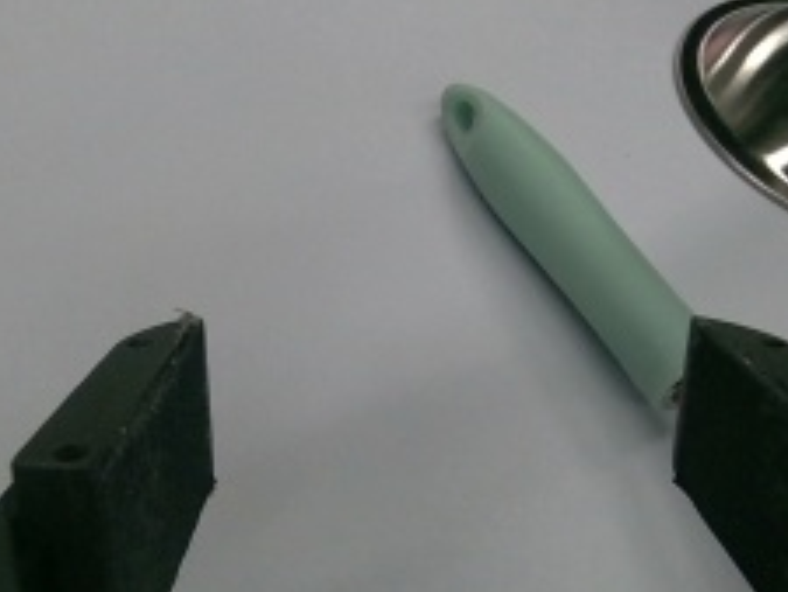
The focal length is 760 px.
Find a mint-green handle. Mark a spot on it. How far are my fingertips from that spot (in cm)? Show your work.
Where the fingertips would meet: pixel (429, 376), depth ~ 11.4 cm
Mint-green handle: pixel (569, 250), depth ~ 20.5 cm
Forward = object depth - fingertip depth = 20.5 - 11.4 = 9.1 cm
Right of the fingertips ~ 4.5 cm
Down from the fingertips ~ -2.8 cm
Straight-line distance = sqrt(forward**2 + right**2 + down**2) = sqrt(9.1**2 + 4.5**2 + (-2.8)**2) = 10.5 cm
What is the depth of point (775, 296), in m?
0.227
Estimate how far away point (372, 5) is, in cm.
29.2
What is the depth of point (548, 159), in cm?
21.9
